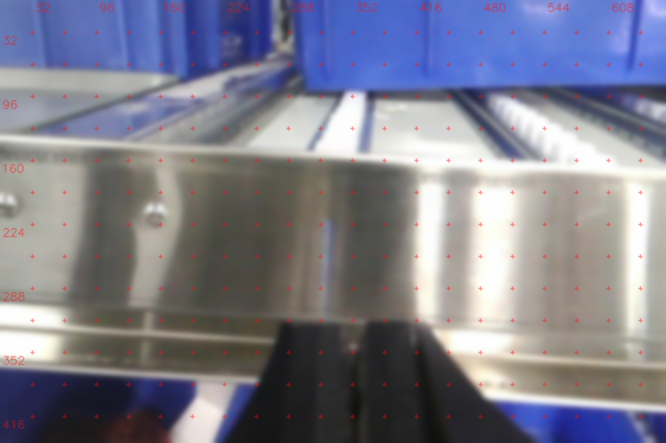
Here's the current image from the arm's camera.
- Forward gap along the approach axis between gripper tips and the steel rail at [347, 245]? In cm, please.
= 9.3
